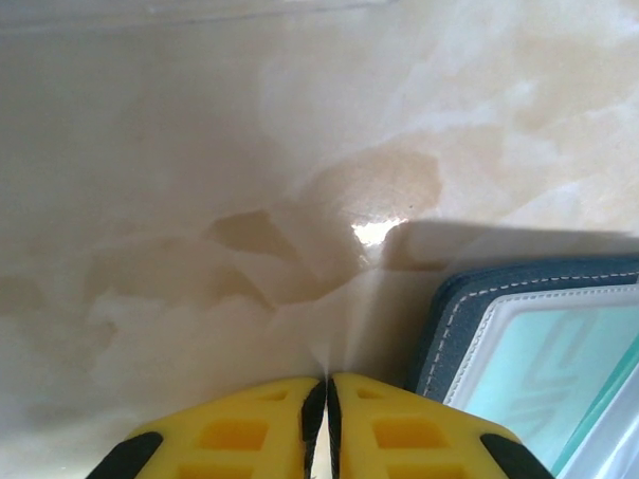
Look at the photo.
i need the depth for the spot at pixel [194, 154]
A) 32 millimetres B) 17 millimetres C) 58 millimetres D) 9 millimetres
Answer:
C
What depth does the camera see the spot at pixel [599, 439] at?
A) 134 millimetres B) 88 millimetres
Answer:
A
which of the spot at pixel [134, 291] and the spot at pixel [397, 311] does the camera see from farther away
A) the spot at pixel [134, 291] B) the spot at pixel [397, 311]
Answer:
B
